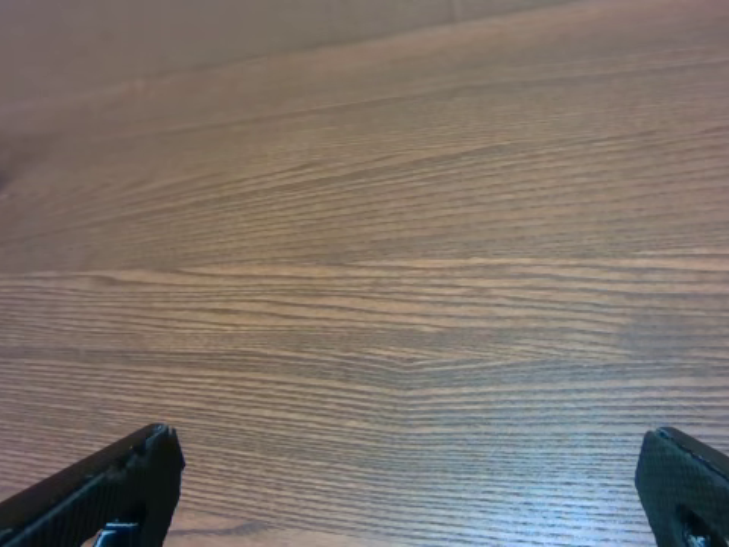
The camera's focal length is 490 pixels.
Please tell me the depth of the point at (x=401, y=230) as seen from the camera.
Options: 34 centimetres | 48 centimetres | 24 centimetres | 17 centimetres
34 centimetres
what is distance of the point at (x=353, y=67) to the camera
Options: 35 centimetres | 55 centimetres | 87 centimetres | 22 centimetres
55 centimetres
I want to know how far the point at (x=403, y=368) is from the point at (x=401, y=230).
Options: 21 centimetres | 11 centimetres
11 centimetres
